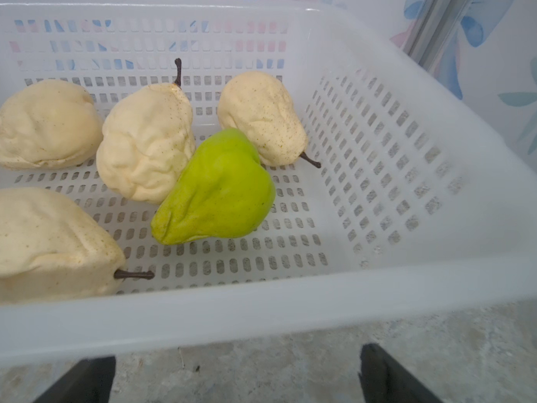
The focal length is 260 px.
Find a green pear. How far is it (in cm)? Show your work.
Location: (217, 202)
Edges: (194, 239), (254, 146)
Apparent span = sqrt((254 - 194)^2 + (239 - 146)^2) = 111 px
True span: about 7.3 cm
Distance from the camera = focal length * true span / apparent span = 260 * 7.3 / 111 = 17.1 cm
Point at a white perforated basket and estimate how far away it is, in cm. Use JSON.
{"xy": [423, 224], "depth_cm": 14.4}
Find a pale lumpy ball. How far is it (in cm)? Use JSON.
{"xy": [48, 134], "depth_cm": 20.4}
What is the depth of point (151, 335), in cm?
7.4
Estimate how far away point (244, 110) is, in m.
0.220
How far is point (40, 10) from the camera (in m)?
0.222
